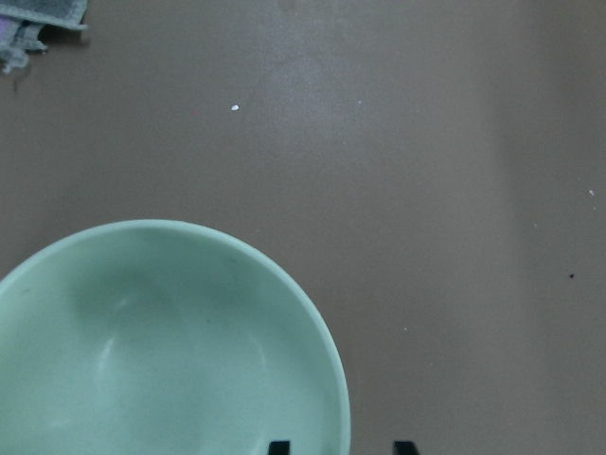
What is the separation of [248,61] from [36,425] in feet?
0.61

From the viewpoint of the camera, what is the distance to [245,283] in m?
0.17

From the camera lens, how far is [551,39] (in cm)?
22.9

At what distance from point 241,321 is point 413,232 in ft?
0.30

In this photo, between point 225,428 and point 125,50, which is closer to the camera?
point 225,428

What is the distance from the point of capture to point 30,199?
20.6 centimetres

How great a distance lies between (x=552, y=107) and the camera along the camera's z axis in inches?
8.84

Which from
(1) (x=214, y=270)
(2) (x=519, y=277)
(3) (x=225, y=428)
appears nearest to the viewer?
(1) (x=214, y=270)

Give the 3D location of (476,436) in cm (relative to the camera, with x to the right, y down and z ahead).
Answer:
(8.0, 9.7, 20.2)

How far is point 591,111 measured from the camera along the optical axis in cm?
22.5

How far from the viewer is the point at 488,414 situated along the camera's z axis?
0.20 meters

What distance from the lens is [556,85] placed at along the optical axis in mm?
226

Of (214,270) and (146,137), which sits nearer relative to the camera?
(214,270)

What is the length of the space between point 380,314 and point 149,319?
0.345 ft

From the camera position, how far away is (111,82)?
21.5cm

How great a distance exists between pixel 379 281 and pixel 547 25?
163 millimetres

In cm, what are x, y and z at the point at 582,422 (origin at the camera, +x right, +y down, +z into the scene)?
(13.1, 9.2, 20.5)

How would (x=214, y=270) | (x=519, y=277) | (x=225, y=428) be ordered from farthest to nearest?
1. (x=519, y=277)
2. (x=225, y=428)
3. (x=214, y=270)

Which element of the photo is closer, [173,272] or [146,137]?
[173,272]

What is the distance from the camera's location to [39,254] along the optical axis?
14.8cm

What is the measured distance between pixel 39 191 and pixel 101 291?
0.07 m

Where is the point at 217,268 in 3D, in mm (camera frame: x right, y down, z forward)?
(-33, 16, 168)
